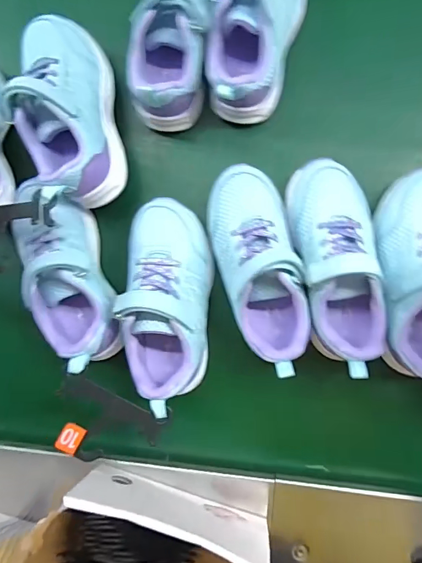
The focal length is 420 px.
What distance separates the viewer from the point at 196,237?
405mm

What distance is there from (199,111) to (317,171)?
0.475ft

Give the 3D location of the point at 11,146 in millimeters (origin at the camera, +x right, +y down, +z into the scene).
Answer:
(-204, -139, 440)

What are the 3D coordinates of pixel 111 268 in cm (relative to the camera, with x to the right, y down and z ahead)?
(-10.6, -1.5, 45.4)

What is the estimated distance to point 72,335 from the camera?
41.7 centimetres

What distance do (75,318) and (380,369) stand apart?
1.063 ft

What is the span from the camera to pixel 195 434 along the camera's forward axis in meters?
0.494

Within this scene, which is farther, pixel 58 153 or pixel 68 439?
pixel 58 153

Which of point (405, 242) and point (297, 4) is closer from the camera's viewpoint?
point (405, 242)

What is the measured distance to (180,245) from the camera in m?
0.392

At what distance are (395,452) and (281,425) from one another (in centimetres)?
12.6

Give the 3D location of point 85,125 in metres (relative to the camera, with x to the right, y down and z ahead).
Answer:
(-0.113, -0.141, 0.382)

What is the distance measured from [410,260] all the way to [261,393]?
0.235 meters

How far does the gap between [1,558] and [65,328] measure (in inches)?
7.82

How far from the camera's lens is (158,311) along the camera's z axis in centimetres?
36.4

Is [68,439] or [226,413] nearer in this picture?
[68,439]

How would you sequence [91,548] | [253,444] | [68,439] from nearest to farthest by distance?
1. [91,548]
2. [68,439]
3. [253,444]

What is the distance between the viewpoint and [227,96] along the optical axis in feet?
1.187

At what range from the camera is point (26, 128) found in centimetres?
38.9

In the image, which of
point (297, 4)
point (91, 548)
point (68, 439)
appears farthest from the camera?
point (297, 4)

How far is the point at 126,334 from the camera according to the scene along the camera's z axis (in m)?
0.382

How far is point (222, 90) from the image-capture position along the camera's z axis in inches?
14.12

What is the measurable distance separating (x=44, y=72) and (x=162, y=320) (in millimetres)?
252
